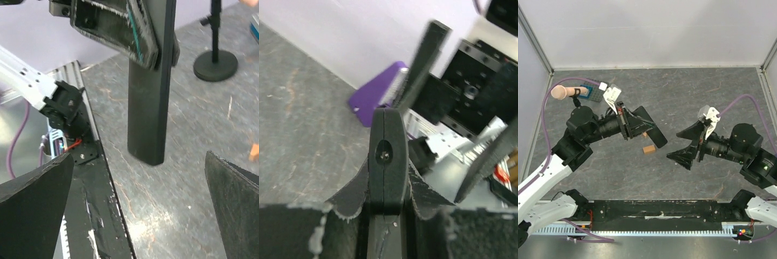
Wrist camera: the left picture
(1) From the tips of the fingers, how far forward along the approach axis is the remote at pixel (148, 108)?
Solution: 3.7 centimetres.
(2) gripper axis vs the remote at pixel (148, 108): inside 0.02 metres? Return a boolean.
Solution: True
